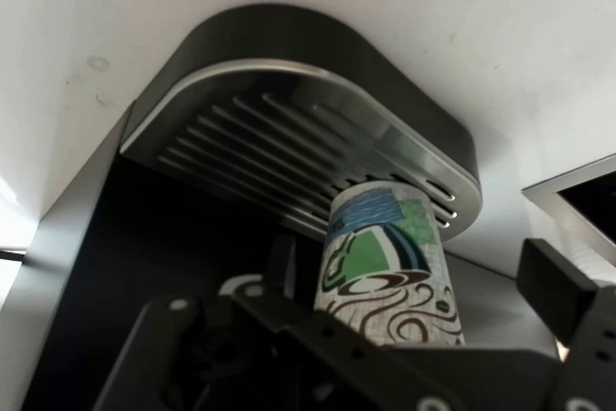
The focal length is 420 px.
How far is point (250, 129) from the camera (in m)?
0.19
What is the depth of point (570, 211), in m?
0.32
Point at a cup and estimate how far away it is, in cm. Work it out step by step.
Pixel: (384, 257)
Endpoints: (321, 261), (446, 264)
Apparent span = sqrt((446 - 321)^2 + (264 - 261)^2) = 125 px
Real span ≈ 6.2 cm
Depth = focal length * real span / apparent span = 420 * 6.2 / 125 = 20.8 cm
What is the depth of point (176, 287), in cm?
21.3
